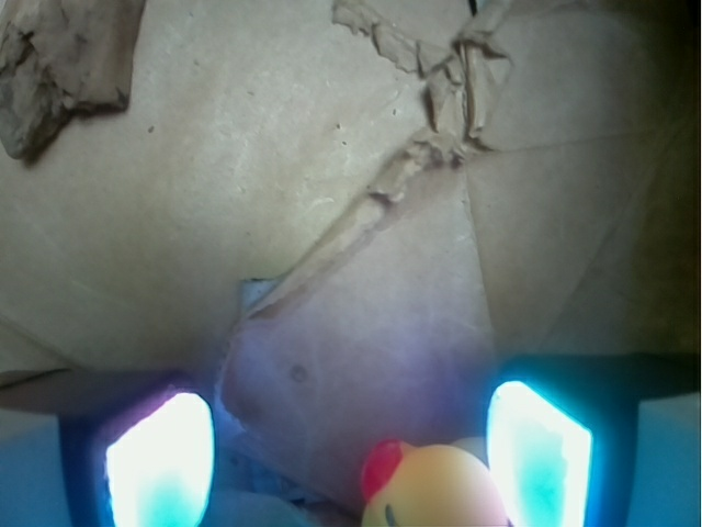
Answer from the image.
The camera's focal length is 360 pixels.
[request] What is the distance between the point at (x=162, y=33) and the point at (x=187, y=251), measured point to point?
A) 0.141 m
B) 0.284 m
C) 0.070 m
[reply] C
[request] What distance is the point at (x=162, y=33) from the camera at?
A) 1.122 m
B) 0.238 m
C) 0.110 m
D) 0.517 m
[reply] C
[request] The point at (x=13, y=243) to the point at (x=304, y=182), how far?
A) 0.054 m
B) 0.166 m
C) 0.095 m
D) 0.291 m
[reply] C
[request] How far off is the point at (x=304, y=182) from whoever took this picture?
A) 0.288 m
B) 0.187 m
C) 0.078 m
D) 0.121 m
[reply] D
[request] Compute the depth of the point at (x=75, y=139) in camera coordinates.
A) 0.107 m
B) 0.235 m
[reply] A
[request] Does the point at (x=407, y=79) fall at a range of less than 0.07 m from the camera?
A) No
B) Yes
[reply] A
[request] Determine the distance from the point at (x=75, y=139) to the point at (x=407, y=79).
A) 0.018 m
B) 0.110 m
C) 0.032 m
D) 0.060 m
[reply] B
